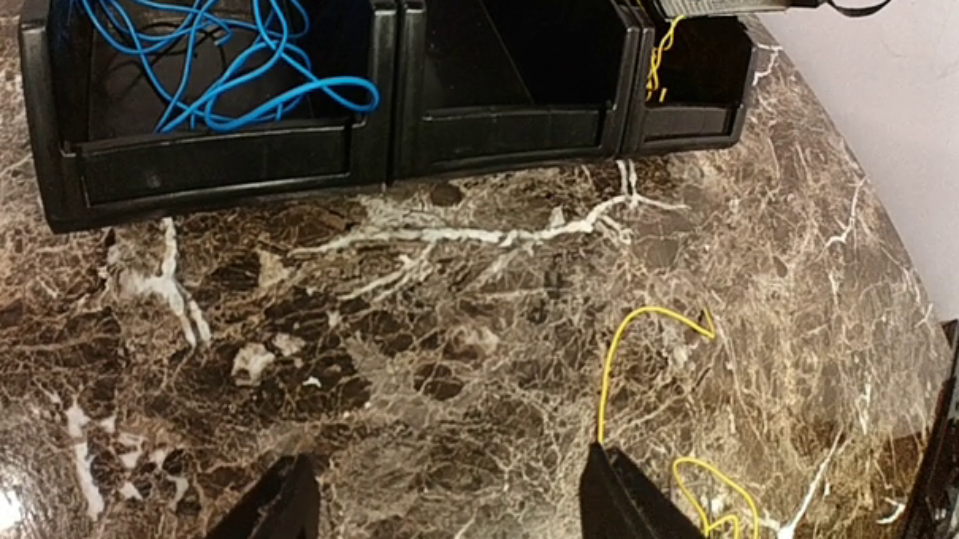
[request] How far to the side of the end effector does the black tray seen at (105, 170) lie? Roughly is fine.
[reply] 11 centimetres to the left
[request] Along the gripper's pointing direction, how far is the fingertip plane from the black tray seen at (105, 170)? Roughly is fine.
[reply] About 7 centimetres
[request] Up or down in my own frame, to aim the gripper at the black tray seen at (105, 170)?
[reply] Up
